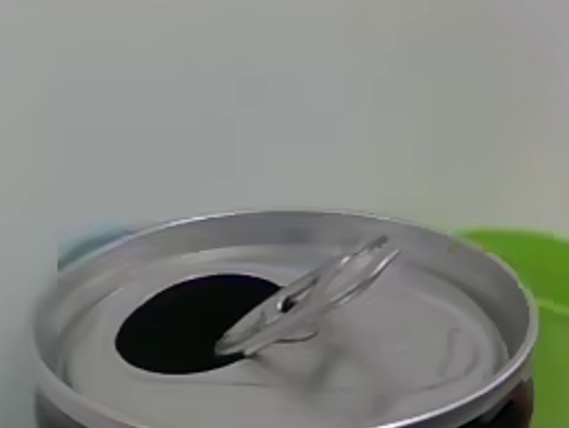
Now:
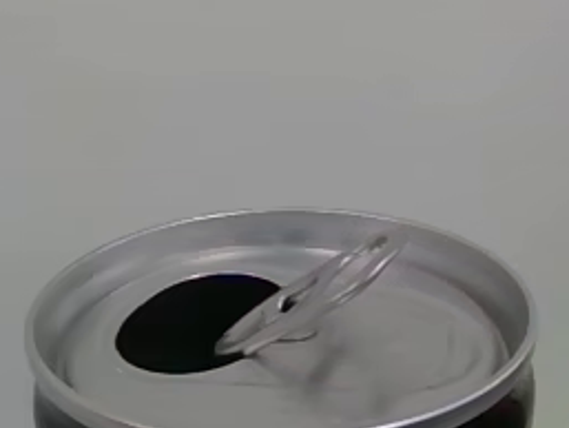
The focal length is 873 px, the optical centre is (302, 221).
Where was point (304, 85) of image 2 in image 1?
out of view
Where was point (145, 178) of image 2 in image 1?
out of view
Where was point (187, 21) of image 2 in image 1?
out of view
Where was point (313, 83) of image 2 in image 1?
out of view
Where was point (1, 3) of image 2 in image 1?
out of view
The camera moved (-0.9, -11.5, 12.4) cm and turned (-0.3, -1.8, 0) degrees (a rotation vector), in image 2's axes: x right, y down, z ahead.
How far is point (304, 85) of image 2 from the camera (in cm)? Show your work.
In image 1: out of view, so can't triangulate
Estimated depth ≈ 29.3 cm
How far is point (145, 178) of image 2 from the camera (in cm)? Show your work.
In image 1: out of view, so can't triangulate
Estimated depth ≈ 27.8 cm
